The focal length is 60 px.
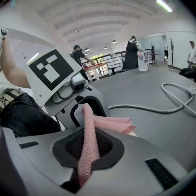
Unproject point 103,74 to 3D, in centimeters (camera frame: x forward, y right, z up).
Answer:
(306.5, 34.6, 128.3)

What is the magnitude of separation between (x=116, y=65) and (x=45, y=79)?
11.388 feet

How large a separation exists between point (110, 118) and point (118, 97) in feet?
0.451

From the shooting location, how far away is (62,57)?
72 mm

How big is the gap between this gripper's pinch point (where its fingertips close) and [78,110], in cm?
3.3

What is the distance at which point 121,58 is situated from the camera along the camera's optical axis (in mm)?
2126

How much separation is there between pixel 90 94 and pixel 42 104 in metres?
0.095

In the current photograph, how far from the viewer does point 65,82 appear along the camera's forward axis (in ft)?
0.263

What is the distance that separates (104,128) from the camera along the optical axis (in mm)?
99

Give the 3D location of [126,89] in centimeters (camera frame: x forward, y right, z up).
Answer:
(26.5, 13.8, 4.3)

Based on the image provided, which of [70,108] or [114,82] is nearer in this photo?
[70,108]

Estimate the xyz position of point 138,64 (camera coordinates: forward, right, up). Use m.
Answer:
(0.384, 0.339, 0.268)

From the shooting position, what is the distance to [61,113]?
0.092 m

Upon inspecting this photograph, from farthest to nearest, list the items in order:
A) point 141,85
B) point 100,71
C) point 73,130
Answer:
point 100,71 > point 141,85 > point 73,130

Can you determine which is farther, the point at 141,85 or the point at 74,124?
the point at 141,85

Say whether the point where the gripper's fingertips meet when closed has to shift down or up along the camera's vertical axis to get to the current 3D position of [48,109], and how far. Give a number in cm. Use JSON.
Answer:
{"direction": "up", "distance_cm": 3.0}

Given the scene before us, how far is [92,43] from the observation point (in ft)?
11.835

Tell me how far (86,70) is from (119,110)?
162.8 cm

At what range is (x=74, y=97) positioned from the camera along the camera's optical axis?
0.360ft

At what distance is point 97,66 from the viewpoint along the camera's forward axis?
1428 millimetres

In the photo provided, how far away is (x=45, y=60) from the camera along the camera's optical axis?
0.053m

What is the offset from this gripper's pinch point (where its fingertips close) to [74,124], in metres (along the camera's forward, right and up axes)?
(-0.004, -0.026, -0.001)

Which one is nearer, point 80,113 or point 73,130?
point 73,130

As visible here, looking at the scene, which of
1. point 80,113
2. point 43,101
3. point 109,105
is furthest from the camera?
point 109,105

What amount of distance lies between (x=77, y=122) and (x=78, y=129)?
2.1cm

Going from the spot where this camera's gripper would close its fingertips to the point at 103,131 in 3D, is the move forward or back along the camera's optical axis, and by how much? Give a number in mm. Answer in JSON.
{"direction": "back", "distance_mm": 19}

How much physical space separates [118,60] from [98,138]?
3536mm
